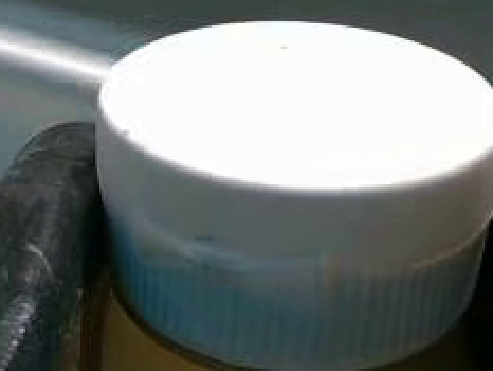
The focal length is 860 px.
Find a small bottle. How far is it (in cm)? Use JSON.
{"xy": [299, 174], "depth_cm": 6.6}
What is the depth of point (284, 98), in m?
0.08
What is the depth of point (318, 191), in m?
0.06
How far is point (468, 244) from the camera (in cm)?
7.1
